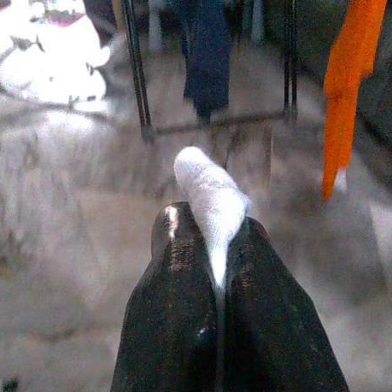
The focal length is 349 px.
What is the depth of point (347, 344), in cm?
76.9
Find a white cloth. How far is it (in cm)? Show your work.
Pixel: (208, 197)
Edges: (196, 220), (248, 200)
Span in pixels = sqrt((248 - 196)^2 + (220 - 200)^2) = 56 px
Physical span ≈ 1.2 cm
Distance = focal length * physical span / span in pixels = 349 * 1.2 / 56 = 7.5 cm
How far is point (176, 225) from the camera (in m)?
0.078
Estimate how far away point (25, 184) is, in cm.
115.8
